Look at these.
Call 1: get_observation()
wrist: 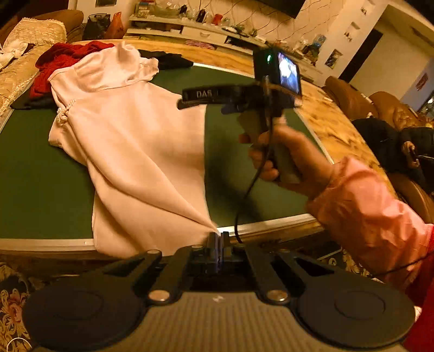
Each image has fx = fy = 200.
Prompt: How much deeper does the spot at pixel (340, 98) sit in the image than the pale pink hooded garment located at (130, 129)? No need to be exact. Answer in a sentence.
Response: The distance from the camera to the spot at pixel (340, 98) exceeds that to the pale pink hooded garment located at (130, 129) by 1220 millimetres.

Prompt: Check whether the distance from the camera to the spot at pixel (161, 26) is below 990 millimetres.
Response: No

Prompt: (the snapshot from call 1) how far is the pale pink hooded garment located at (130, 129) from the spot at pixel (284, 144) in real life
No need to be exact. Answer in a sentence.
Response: The Euclidean distance from the spot at pixel (284, 144) to the pale pink hooded garment located at (130, 129) measures 261 millimetres.

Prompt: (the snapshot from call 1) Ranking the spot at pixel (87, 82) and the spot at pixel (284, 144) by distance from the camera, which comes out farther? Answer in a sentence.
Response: Measured from the camera, the farther of the spot at pixel (87, 82) and the spot at pixel (284, 144) is the spot at pixel (87, 82).

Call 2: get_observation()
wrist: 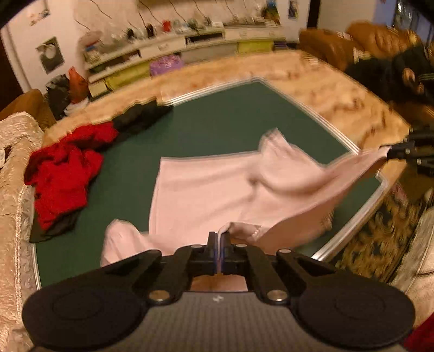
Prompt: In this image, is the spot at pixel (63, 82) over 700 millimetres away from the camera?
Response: Yes

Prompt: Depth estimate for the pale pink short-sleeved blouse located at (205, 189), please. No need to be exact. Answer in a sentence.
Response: The pale pink short-sleeved blouse located at (205, 189) is at a depth of 409 millimetres.

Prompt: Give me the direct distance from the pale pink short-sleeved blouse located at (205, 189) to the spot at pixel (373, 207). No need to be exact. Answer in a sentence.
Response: From the pale pink short-sleeved blouse located at (205, 189) to the spot at pixel (373, 207) it is 397 millimetres.

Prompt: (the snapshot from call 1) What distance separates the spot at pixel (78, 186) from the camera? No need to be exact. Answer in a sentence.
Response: Relative to the camera, the spot at pixel (78, 186) sits at a depth of 244 millimetres.

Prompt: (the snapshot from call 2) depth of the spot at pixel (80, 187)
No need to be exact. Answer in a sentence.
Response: In camera coordinates, the spot at pixel (80, 187) has a depth of 384 millimetres.

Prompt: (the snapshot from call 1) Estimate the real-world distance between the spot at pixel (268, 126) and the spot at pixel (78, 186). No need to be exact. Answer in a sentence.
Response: The distance separating the spot at pixel (268, 126) and the spot at pixel (78, 186) is roughly 281 millimetres.

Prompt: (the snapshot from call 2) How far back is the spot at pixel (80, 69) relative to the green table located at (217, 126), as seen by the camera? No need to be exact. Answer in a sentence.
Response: The depth of the spot at pixel (80, 69) exceeds that of the green table located at (217, 126) by 950 millimetres.

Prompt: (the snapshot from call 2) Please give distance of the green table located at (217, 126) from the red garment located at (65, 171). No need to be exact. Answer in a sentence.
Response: As the crow flies, the green table located at (217, 126) to the red garment located at (65, 171) is 415 millimetres.

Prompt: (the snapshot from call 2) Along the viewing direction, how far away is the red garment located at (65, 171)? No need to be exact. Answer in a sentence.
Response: From where the picture was taken, the red garment located at (65, 171) is about 388 millimetres away.

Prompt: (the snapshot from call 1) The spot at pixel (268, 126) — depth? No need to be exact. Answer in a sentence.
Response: Seen from the camera, the spot at pixel (268, 126) lies at a depth of 243 millimetres.

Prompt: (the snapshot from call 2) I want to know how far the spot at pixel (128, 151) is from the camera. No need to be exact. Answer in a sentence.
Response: In camera coordinates, the spot at pixel (128, 151) has a depth of 482 millimetres.

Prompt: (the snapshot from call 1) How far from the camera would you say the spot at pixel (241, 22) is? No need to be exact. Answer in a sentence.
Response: Seen from the camera, the spot at pixel (241, 22) lies at a depth of 1818 millimetres.

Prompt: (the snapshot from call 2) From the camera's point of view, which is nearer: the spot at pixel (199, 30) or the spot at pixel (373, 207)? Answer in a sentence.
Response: Looking at the spot at pixel (199, 30) and the spot at pixel (373, 207), the camera sits closer to the spot at pixel (373, 207).

